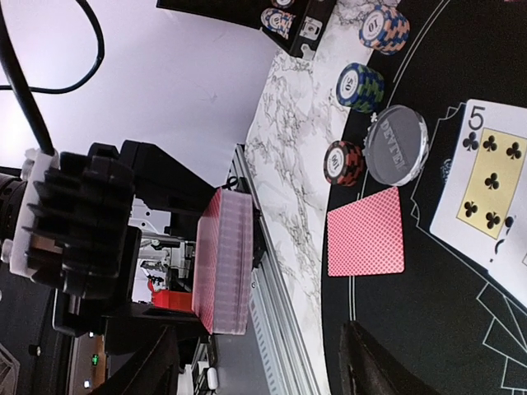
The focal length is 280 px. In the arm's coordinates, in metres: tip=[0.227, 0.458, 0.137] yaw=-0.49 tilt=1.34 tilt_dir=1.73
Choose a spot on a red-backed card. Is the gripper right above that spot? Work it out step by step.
Red-backed card: at (365, 228)
Where the gripper would land: (448, 311)
Gap right in the image ≈ -0.066 m
Gap up in the image ≈ 0.076 m
Image right, in the arm's axes = (cos(yaw), sin(yaw)) = (cos(-0.49), sin(-0.49)) = (0.882, -0.471)
Image up, in the arm's axes = (-sin(yaw), cos(yaw)) = (0.471, 0.882)
Move = gap right × image right + gap up × image up = -0.066 × (0.882, -0.471) + 0.076 × (0.471, 0.882) = (-0.022, 0.098) m
Goal = tip + move = (0.227, 0.458) + (-0.022, 0.098) = (0.205, 0.556) m
Length of the move = √((-0.022)² + 0.098²) = 0.100 m
Lined up (within 0.02 m)? 0.100 ≥ 0.02, so no
